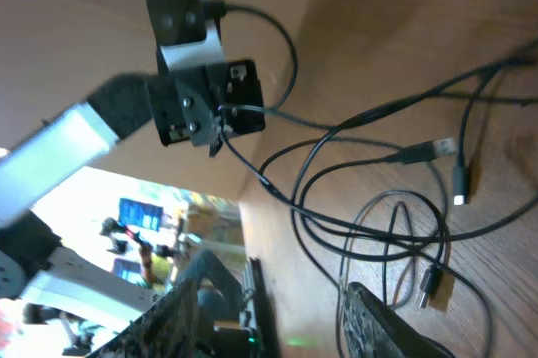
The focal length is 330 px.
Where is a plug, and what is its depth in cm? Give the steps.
Pixel: (433, 273)
Opposite edges: (420, 307), (436, 266)
Span in the image = √((436 - 420)² + (307 - 266)²) = 44 px
True span ≈ 3.8 cm
Distance = focal length × true span / span in the image = 330 × 3.8 / 44 = 28.5 cm
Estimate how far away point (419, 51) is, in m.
0.354
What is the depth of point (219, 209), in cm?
269.4
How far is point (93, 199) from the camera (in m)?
2.564
